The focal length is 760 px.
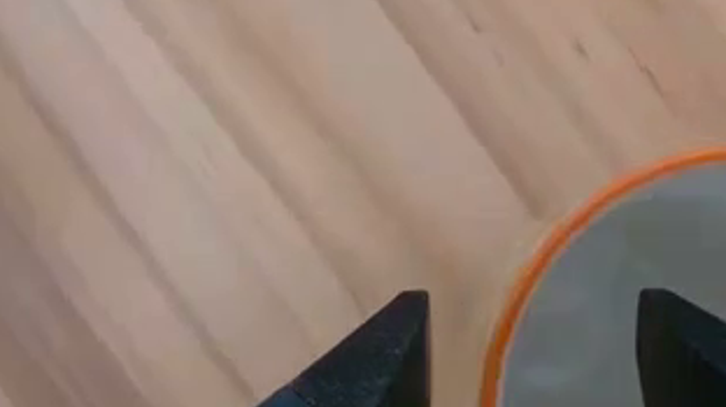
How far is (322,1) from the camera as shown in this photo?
0.218 m

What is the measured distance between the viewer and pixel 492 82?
21.4 centimetres

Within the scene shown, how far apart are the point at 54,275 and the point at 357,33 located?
0.344 ft

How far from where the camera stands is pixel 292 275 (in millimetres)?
213

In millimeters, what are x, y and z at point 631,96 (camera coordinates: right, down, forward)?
(79, -31, 213)

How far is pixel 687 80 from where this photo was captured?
0.212 metres

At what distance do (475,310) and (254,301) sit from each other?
61 mm

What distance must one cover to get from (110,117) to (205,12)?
0.039 m

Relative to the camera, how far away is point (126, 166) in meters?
0.217

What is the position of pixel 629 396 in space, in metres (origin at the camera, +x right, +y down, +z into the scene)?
(0.073, 0.053, 0.199)

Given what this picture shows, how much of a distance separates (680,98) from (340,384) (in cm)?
17.4

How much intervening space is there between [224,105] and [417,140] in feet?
0.178

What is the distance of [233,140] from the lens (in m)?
0.216

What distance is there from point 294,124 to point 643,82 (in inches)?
4.01

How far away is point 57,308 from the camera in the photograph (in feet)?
0.705

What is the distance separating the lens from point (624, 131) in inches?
8.35

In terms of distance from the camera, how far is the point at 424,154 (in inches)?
8.41

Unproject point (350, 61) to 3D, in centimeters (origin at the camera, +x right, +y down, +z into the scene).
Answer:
(-0.3, -4.0, 21.6)
